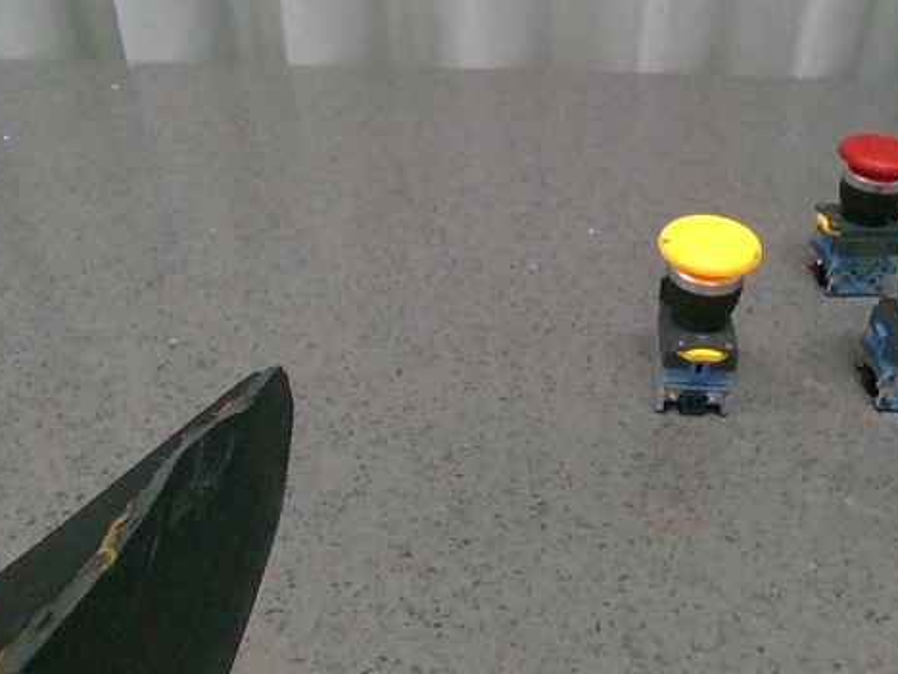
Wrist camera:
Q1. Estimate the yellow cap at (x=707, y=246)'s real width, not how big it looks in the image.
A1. About 3.8 cm.

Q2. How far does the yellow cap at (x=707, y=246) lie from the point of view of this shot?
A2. About 28.8 cm.

